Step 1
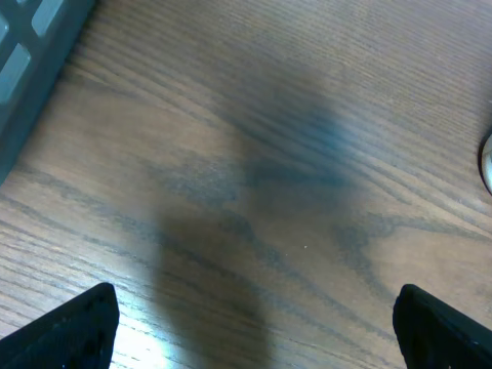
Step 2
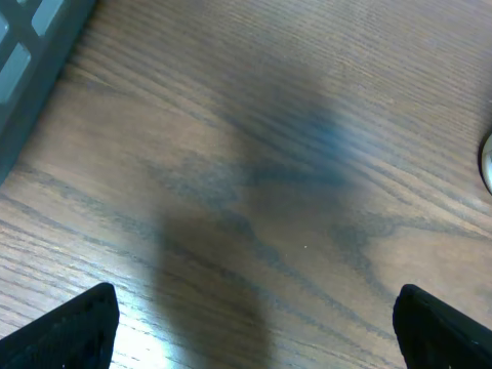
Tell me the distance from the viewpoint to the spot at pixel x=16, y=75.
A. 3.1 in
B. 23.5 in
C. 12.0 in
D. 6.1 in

D.

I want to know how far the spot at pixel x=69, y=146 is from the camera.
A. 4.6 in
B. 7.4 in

B.

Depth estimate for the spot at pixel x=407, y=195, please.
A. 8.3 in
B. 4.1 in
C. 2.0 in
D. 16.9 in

A.

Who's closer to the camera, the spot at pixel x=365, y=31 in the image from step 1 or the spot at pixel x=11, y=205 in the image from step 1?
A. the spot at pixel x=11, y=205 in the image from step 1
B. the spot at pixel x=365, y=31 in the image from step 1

A.

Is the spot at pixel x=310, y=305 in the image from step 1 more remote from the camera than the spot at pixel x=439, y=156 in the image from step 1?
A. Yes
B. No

B.

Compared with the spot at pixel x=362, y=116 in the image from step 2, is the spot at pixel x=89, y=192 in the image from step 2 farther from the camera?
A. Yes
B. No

B.

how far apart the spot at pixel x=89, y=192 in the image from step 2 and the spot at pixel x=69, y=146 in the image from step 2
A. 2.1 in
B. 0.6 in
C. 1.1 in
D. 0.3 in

C.

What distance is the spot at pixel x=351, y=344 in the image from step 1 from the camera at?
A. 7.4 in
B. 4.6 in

A.

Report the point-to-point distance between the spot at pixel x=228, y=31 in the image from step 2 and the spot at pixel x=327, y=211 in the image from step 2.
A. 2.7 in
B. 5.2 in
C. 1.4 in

B.

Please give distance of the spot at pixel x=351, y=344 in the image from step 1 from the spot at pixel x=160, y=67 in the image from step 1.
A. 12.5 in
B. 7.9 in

B.

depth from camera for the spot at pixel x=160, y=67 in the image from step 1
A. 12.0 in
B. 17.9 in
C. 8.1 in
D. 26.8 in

C.

